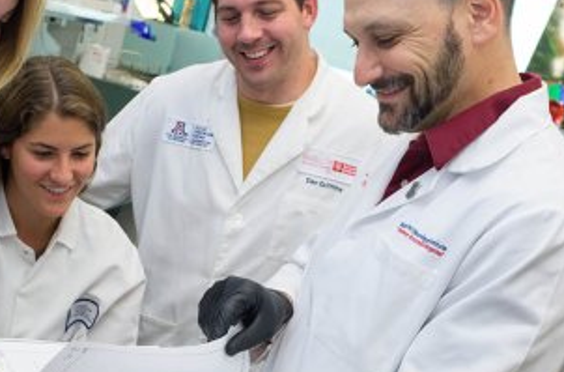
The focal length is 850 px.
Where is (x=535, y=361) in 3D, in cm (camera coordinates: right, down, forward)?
(30, 21, 103)

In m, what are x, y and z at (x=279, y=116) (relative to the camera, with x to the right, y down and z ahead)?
(-0.01, -0.17, 2.15)

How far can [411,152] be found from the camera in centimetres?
141

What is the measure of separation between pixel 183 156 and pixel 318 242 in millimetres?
645

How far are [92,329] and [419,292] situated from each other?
2.65ft

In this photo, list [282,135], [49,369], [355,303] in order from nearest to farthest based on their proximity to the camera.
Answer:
[49,369]
[355,303]
[282,135]

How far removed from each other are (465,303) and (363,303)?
19 cm

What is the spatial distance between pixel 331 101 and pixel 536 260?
117 cm

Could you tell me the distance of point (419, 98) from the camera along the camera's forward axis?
49.3 inches

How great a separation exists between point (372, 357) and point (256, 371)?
333 mm

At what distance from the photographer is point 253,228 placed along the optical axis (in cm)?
202

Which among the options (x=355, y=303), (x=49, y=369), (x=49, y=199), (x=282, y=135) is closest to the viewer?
(x=49, y=369)

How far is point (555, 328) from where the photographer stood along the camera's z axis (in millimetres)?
1044

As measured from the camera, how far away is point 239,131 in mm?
2102

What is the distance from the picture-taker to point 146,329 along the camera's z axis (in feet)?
6.70

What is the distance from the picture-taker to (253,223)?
203 centimetres

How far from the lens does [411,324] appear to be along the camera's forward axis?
1136 millimetres

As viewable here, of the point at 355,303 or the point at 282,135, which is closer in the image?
the point at 355,303

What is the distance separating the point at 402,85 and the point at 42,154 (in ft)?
2.49

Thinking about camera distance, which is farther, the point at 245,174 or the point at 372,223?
the point at 245,174

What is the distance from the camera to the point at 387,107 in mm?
1298

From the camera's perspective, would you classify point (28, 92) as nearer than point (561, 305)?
No

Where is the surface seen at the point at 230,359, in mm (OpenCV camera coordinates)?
(-80, 271, 1313)
